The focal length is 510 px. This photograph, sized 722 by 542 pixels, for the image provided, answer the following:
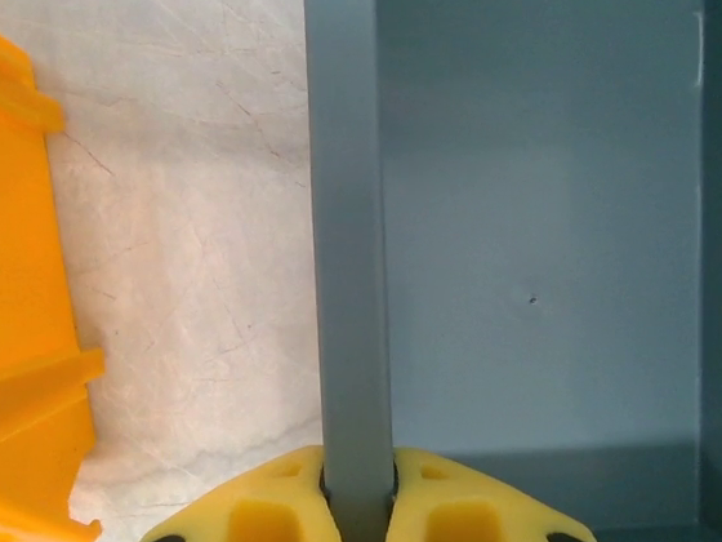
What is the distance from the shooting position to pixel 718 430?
0.171 metres

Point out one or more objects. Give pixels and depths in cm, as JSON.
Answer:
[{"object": "grey-blue bin", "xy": [535, 234], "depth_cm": 18.2}, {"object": "orange-yellow bin", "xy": [7, 300], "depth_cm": 14.9}]

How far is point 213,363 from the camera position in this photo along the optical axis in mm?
189

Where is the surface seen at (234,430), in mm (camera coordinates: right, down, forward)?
(-48, 61, 190)

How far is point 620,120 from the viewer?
180 mm

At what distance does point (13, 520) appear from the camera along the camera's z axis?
0.130 meters

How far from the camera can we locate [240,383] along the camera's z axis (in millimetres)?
190

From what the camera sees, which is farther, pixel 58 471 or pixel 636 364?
pixel 636 364

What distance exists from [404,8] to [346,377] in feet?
0.489

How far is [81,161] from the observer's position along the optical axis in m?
0.187

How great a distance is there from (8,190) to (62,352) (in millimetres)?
55

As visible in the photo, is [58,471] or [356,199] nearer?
[356,199]

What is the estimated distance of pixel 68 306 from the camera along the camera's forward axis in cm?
18.5

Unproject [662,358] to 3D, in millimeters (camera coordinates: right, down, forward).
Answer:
(110, 32, 182)

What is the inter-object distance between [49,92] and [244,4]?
79mm

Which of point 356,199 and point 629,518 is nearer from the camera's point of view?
point 356,199

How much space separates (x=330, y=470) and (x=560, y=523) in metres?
0.031

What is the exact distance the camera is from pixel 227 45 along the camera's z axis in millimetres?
188
